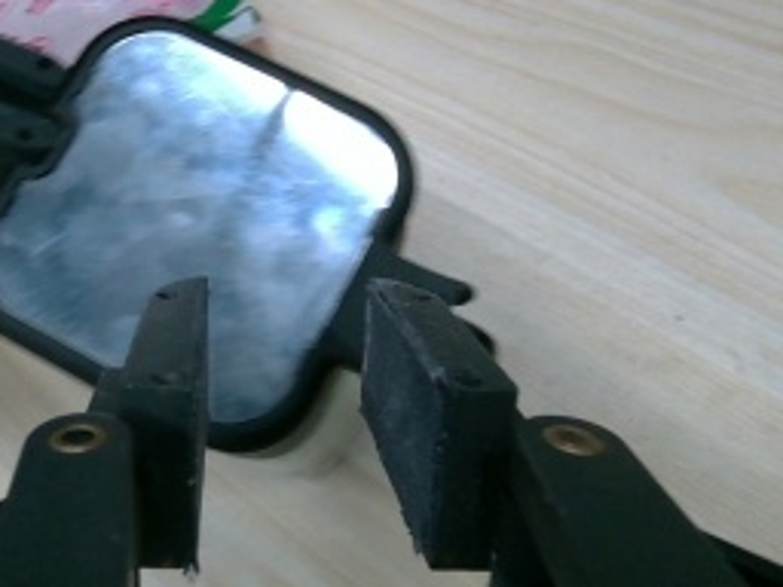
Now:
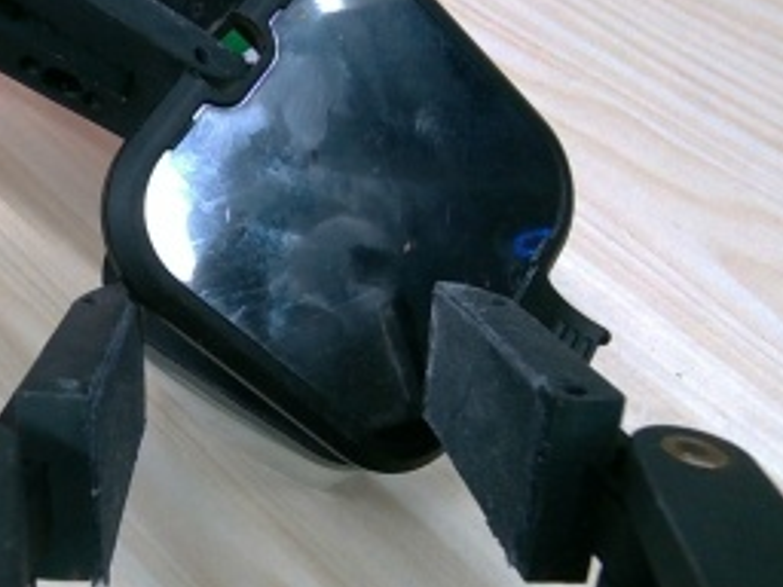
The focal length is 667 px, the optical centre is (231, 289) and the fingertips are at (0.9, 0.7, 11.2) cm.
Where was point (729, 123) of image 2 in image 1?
[719, 37]
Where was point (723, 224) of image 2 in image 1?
[721, 148]
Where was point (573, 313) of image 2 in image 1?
[431, 276]
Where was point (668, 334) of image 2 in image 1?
[664, 276]
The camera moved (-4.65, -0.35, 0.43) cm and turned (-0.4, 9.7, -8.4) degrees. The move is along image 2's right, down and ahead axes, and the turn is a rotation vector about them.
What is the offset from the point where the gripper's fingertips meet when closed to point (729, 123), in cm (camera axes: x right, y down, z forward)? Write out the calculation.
Same point in image 1: (719, 37)
Lens distortion: small
With the camera's turn undone = (719, 37) rotated by (0.4, -9.7, 8.4) degrees = (592, 117)
Shift in x = 592 - 729 = -137 px
Pixels from centre = 592 - 231 = 361 px
Depth = (focal length * move right - pixels from centre * move ahead) / shift = (667 * (-4.65) - 361 * 0.43) / (-137) = (-3101.55 - 155.23) / (-137) = -3256.78 / (-137) = 23.8 cm
Right of the camera ≈ 18.0 cm
Down from the camera ≈ -6.0 cm
Offset = (right, down, depth) - fingertips = (18.0, -6.0, 23.8) - (0.9, 0.7, 11.2) = (17.1, -6.7, 12.6) cm
Is that point where the fingertips would close? no
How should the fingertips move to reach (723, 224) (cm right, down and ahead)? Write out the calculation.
Same point in image 1: (721, 148)
Lens distortion: small
With the camera's turn undone = (721, 148) rotated by (0.4, -9.7, 8.4) degrees = (579, 216)
Shift in x = 579 - 723 = -144 px
Pixels from centre = 579 - 231 = 348 px
Depth = (focal length * move right - pixels from centre * move ahead) / shift = (667 * (-4.65) - 348 * 0.43) / (-144) = (-3101.55 - 149.64) / (-144) = -3251.19 / (-144) = 22.6 cm
Right of the camera ≈ 16.9 cm
Down from the camera ≈ -2.2 cm
Offset = (right, down, depth) - fingertips = (16.9, -2.2, 22.6) - (0.9, 0.7, 11.2) = (16.0, -2.9, 11.4) cm
Is that point where the fingertips would close? no
